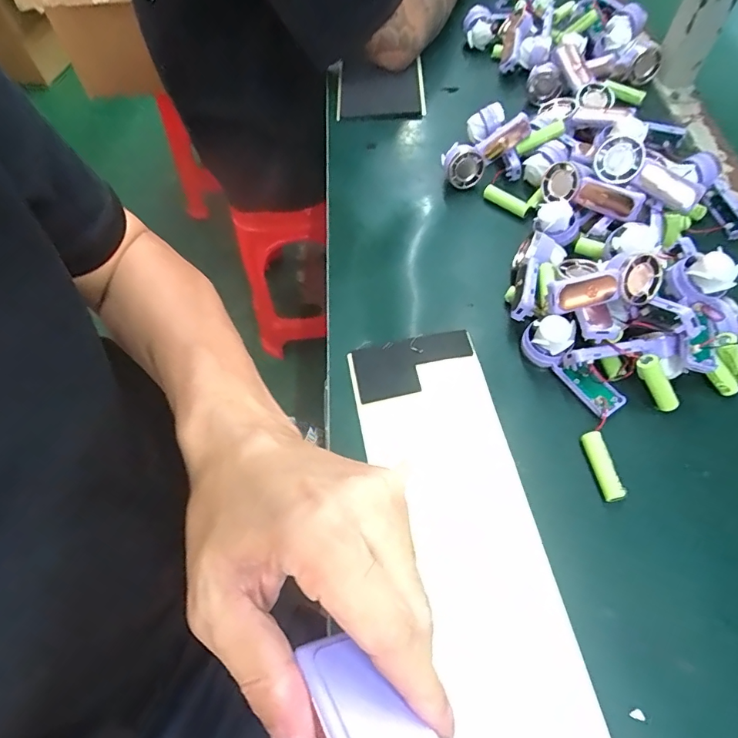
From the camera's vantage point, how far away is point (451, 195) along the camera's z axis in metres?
0.52

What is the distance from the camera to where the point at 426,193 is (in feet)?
1.73

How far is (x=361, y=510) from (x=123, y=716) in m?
0.34

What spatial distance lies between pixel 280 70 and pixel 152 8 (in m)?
0.18

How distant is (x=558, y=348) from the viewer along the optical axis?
0.38m

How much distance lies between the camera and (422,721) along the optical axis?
0.16 metres

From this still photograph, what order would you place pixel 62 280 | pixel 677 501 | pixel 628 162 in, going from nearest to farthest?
pixel 62 280
pixel 677 501
pixel 628 162

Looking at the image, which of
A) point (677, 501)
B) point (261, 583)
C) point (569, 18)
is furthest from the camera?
point (569, 18)

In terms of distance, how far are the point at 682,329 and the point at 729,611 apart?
0.19 m

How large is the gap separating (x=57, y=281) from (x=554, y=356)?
0.34 meters

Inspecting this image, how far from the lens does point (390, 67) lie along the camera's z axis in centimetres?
63.7

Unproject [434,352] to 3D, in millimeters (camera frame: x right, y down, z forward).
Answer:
(56, -14, 404)

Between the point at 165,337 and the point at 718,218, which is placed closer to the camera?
the point at 165,337

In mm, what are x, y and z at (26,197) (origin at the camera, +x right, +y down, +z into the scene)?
(-170, -85, 235)

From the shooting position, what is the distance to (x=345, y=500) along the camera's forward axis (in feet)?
0.56

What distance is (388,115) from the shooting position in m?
0.61

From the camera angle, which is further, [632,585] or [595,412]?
[595,412]

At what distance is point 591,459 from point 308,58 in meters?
0.64

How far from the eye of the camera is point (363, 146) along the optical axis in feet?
1.89

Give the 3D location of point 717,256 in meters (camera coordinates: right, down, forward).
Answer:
(0.258, -0.083, 0.349)

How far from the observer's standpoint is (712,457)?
34.9 centimetres

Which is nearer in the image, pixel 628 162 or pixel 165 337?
pixel 165 337

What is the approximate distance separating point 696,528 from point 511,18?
0.68 metres
